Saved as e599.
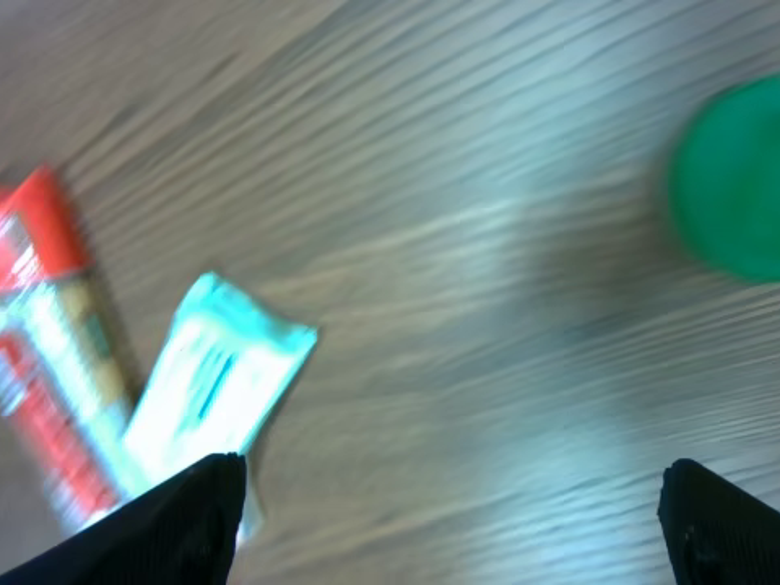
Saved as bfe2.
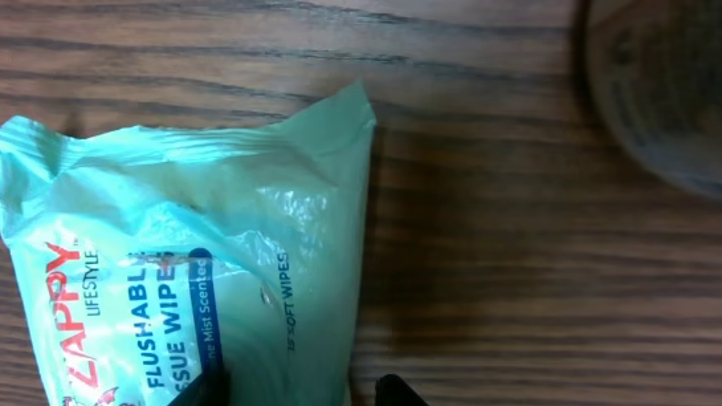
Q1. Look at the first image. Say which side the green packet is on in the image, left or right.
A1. Left.

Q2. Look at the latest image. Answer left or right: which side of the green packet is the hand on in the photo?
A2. Right.

